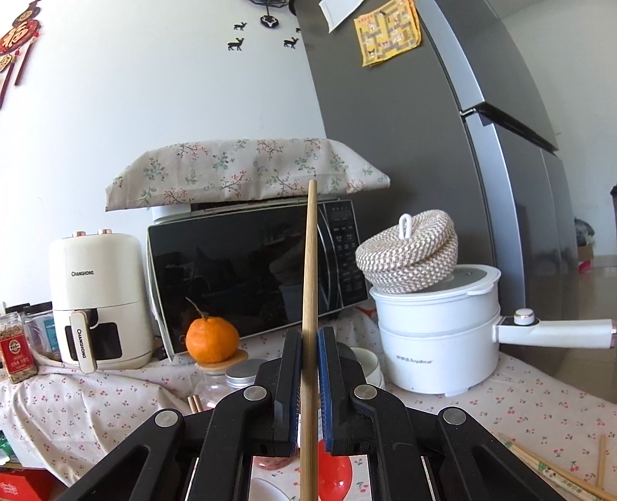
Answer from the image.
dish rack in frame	no
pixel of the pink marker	not found
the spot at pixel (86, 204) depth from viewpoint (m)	0.647
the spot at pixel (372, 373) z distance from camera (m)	0.396
